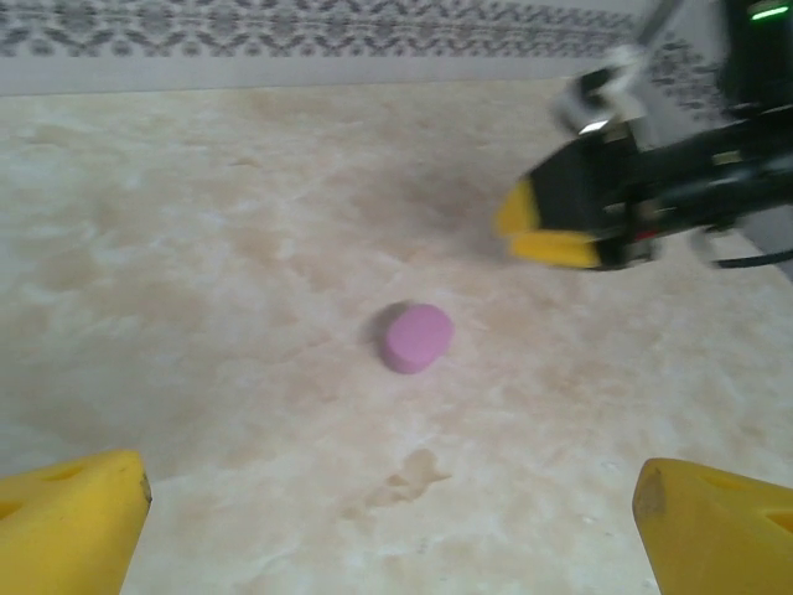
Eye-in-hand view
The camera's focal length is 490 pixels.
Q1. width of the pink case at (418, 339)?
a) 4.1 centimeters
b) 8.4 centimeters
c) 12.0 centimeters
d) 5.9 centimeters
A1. a) 4.1 centimeters

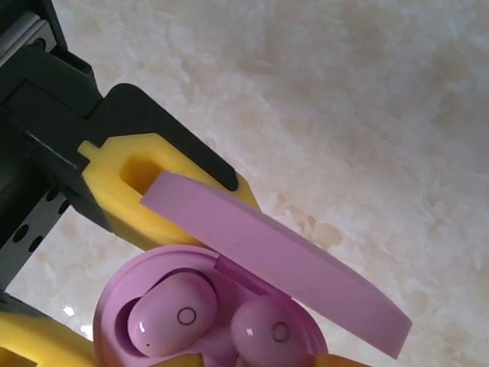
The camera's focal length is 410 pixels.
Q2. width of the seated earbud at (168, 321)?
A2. 1.5 centimeters

